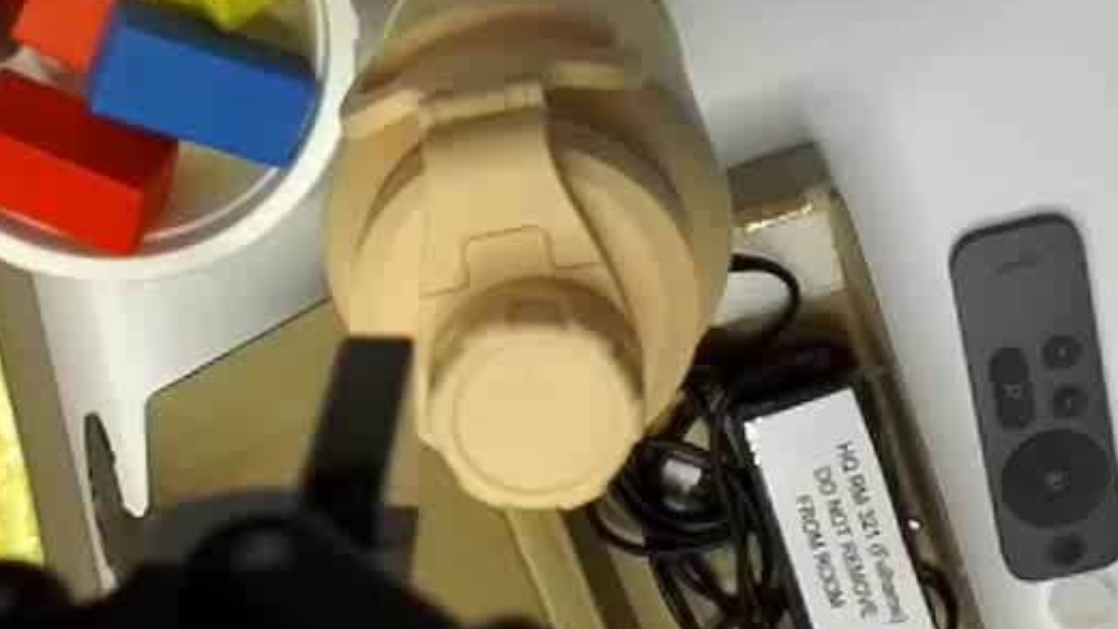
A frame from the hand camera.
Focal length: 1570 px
> Where along the depth axis is the blue block at column 192, row 84, counting from the camera?
0.457m.
> Compute the real length of the blue block at column 192, row 84.
0.064m.
> I'd like to know the width of the blue block at column 192, row 84.
0.033m.
